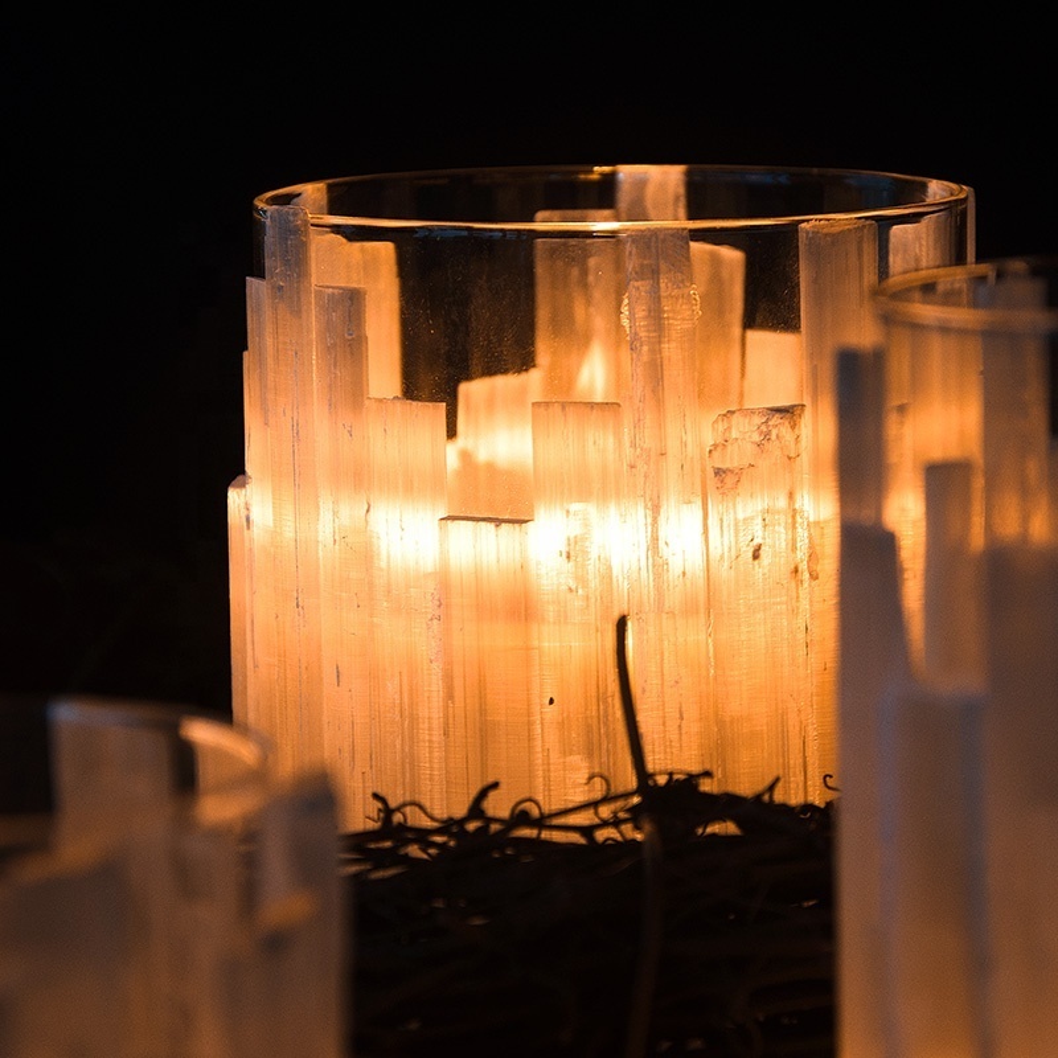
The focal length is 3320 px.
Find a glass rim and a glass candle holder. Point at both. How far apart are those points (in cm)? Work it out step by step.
Glass rim: at (893, 210), depth ≈ 47.4 cm
Glass candle holder: at (557, 472), depth ≈ 46.6 cm
Gap across the image ≈ 6.1 cm
Depth gap = 47.4 − 46.6 = 0.8 cm
Straight-line distance = √(gap across the image² + depth gap²) = √(6.1² + 0.8²) = 6.2 cm
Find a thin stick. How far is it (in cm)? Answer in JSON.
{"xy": [631, 709], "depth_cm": 46.1}
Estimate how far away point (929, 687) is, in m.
0.366
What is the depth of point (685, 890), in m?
0.429
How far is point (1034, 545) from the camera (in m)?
0.367
